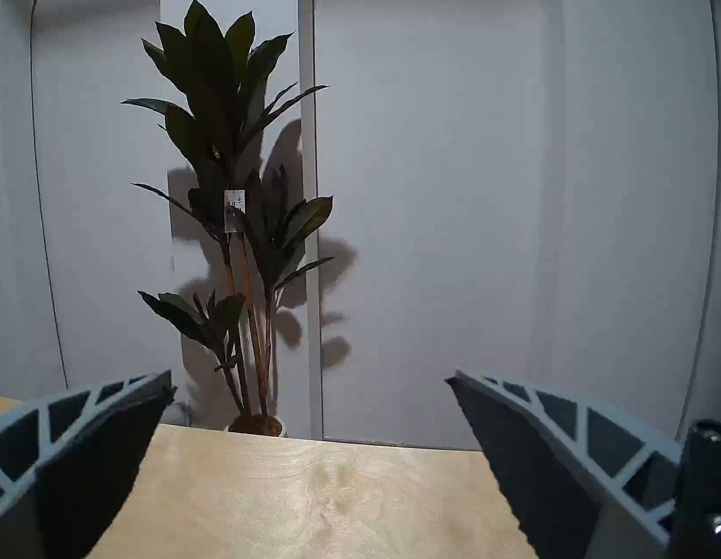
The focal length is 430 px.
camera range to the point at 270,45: 1041 millimetres
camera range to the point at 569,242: 1298 millimetres
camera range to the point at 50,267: 1754 millimetres
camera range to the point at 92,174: 1618 millimetres
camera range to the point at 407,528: 393 millimetres
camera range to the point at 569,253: 1305 millimetres
